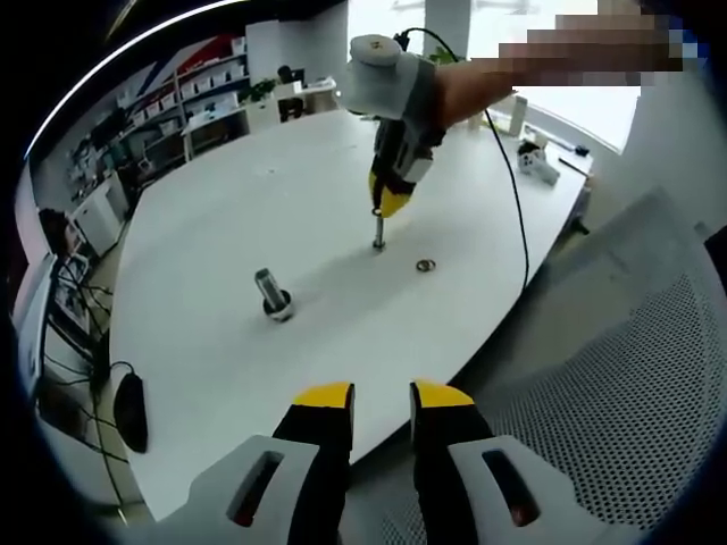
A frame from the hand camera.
what depth is the spot at pixel (x=544, y=277) at
A: 311 millimetres B: 586 millimetres

A

what depth is the spot at pixel (x=376, y=410) at
A: 96 millimetres B: 205 millimetres

B

what depth is the spot at pixel (x=327, y=318) at
A: 270 millimetres B: 452 millimetres

A

what depth is the spot at pixel (x=294, y=257) at
A: 334 millimetres B: 710 millimetres C: 157 millimetres D: 74 millimetres

A

what depth is the spot at pixel (x=532, y=312) at
A: 184 millimetres B: 272 millimetres

B

